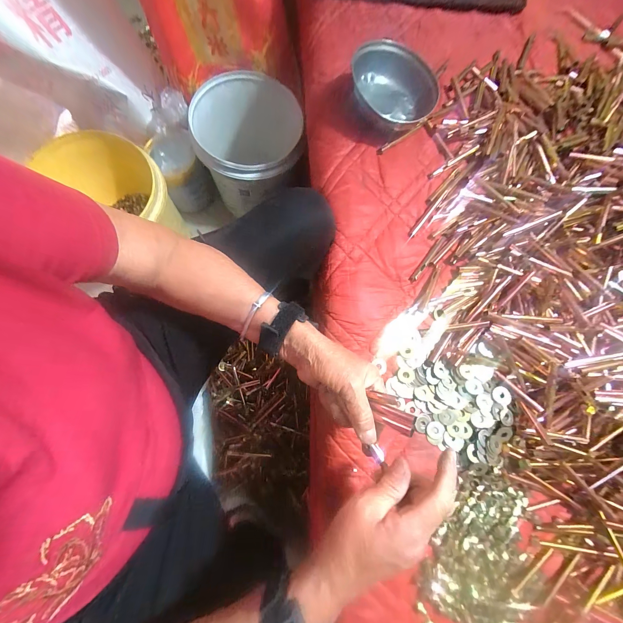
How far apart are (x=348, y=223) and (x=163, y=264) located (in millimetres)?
255

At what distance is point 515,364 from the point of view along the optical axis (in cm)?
38.0

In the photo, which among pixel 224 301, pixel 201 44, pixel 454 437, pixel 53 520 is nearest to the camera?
pixel 53 520

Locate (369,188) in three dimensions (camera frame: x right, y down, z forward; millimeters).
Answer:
(90, -192, 419)

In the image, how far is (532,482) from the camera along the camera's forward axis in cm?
36.6

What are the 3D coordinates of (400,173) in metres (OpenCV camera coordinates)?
(0.145, -0.223, 0.434)

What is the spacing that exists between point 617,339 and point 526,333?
5.42 inches

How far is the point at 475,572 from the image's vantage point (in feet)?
1.075

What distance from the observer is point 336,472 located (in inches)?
13.47

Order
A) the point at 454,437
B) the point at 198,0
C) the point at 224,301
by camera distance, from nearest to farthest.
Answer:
the point at 224,301 < the point at 454,437 < the point at 198,0

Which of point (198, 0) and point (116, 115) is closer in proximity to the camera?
point (198, 0)

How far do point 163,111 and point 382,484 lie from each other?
96.2 centimetres

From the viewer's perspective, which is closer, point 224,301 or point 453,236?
point 224,301

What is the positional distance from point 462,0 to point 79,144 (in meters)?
0.844

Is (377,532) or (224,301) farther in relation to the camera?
(224,301)

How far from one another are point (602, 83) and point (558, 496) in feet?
2.317

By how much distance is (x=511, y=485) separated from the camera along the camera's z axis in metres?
0.352

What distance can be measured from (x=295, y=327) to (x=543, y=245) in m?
0.397

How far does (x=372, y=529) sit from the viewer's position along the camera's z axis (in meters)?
0.219

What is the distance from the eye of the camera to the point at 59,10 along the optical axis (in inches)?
23.82

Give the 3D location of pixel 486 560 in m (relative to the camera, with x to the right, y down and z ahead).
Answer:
(0.216, 0.308, 0.332)

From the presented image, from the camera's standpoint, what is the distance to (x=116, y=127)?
77.5 cm

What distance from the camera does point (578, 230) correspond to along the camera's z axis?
1.414 feet
